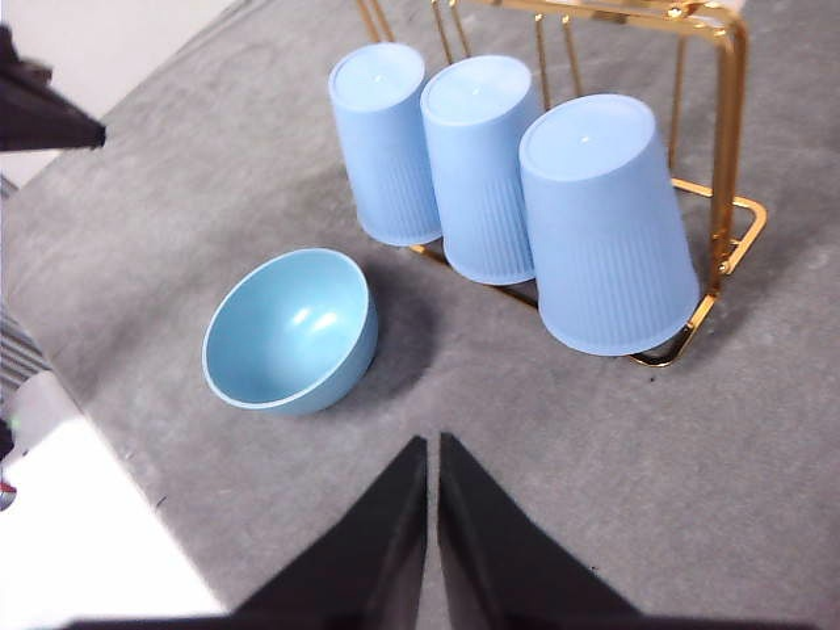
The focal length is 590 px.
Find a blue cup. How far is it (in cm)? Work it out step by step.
Position in the image: (617, 278)
Edges: (568, 101), (633, 352)
Apparent span = √((633 - 568)² + (352 - 101)²) = 259 px
Real span ≈ 12.5 cm
Distance = focal length · real span / apparent span = 590 · 12.5 / 259 = 28.5 cm
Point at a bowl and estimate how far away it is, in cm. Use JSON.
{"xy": [290, 340], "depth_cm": 42.8}
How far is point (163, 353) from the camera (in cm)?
49.1
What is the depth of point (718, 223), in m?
0.303
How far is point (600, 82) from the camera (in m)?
0.481
